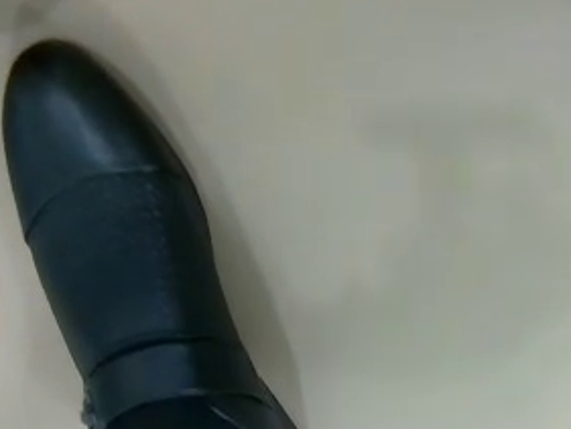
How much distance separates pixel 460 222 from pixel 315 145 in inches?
3.18

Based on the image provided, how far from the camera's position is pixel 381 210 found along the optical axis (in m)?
0.355

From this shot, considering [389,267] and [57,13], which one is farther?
[389,267]

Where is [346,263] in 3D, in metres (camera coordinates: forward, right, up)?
(0.363, 0.030, -0.024)

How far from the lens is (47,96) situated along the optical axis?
0.308 m

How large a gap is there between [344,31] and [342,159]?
61mm

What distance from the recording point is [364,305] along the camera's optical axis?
370 millimetres

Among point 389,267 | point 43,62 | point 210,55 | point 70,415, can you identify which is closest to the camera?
point 43,62

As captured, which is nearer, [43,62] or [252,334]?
[43,62]

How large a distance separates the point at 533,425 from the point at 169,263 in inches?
8.99

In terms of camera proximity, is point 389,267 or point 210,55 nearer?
point 210,55

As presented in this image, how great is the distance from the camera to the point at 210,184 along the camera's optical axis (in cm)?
35.4

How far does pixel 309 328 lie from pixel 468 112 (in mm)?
135

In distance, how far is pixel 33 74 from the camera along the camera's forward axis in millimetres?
309

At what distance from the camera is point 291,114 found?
0.343 m

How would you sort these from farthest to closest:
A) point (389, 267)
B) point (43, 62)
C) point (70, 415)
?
1. point (70, 415)
2. point (389, 267)
3. point (43, 62)

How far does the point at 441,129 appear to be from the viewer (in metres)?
0.342

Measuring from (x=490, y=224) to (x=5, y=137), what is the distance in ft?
0.777

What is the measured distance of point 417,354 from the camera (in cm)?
37.7

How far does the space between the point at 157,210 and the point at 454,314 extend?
0.162 metres

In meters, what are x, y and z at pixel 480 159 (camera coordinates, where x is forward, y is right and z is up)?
(0.345, 0.093, 0.027)

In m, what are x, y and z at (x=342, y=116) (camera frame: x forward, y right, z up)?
(0.342, 0.026, 0.046)

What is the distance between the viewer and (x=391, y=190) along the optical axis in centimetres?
35.2
